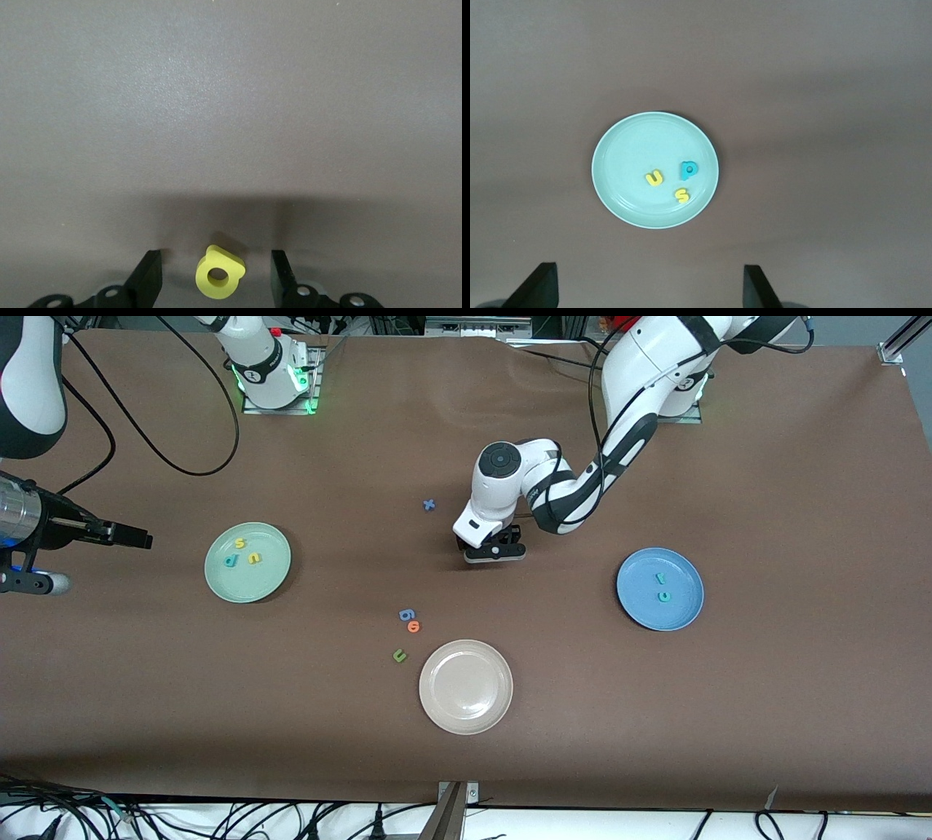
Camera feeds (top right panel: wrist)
Am I, at my fingertips, closer than 9.2 inches to the green plate at (624,156)? Answer in JSON.
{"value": false}
